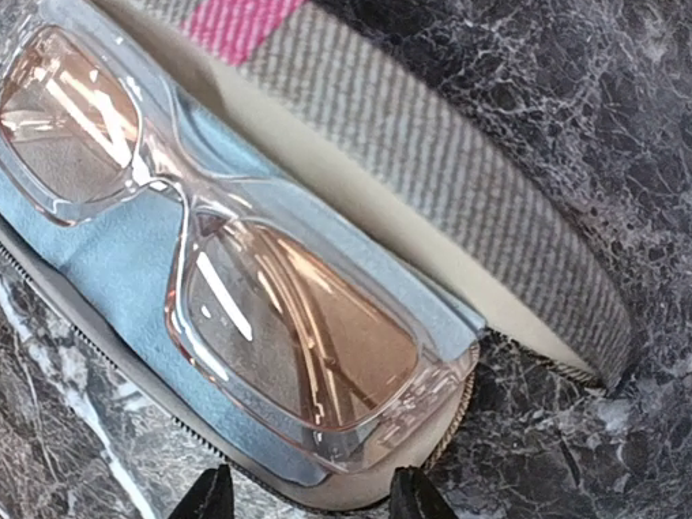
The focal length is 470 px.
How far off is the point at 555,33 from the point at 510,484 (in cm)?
12.9

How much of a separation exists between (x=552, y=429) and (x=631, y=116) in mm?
92

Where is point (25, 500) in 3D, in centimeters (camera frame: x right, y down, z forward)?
(-11.7, 9.1, 12.8)

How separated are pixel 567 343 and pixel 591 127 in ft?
0.31

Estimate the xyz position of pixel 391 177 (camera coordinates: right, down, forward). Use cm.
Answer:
(0.4, -0.8, 4.4)

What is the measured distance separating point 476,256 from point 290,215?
5.2 cm

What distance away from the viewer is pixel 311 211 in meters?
0.09

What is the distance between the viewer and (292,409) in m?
0.10

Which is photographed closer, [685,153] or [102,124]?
[102,124]

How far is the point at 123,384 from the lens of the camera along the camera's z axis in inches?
4.90

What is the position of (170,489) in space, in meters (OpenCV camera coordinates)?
(-0.052, 0.071, 0.124)

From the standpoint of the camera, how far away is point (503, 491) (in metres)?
0.12

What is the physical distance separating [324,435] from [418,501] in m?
0.03

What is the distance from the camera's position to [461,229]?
0.04 meters

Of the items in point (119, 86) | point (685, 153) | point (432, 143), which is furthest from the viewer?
point (685, 153)

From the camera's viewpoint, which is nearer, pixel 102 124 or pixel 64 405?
pixel 102 124

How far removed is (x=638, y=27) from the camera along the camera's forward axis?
113 mm

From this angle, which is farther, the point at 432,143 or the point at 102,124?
the point at 102,124

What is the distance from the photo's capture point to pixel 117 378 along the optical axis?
0.12 metres

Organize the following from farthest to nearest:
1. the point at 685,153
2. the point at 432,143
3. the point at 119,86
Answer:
1. the point at 685,153
2. the point at 119,86
3. the point at 432,143

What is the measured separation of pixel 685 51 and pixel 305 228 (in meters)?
0.13

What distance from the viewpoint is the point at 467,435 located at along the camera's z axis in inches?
4.69

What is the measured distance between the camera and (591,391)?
11.7 centimetres
